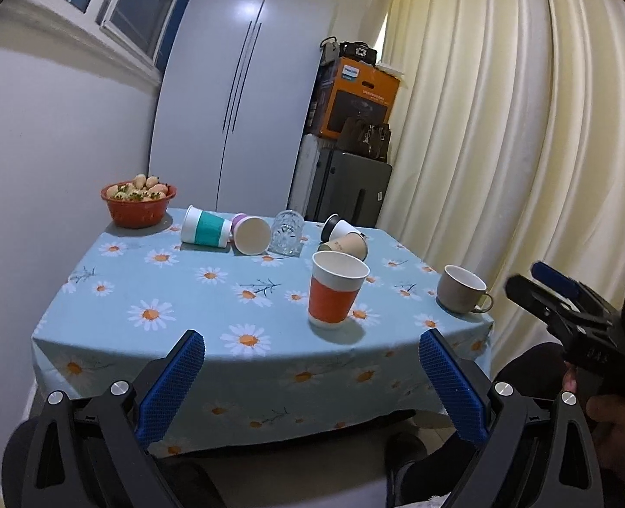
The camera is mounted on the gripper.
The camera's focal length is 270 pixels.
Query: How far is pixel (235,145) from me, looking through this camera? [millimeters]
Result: 1612 mm.
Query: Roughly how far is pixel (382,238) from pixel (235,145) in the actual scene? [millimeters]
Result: 1267 mm.
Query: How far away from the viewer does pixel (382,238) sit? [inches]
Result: 32.1 in.
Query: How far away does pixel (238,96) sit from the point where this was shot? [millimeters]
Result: 1465 mm.
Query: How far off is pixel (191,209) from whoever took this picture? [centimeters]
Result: 46.9 cm.
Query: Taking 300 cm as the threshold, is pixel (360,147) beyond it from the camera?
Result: Nope.
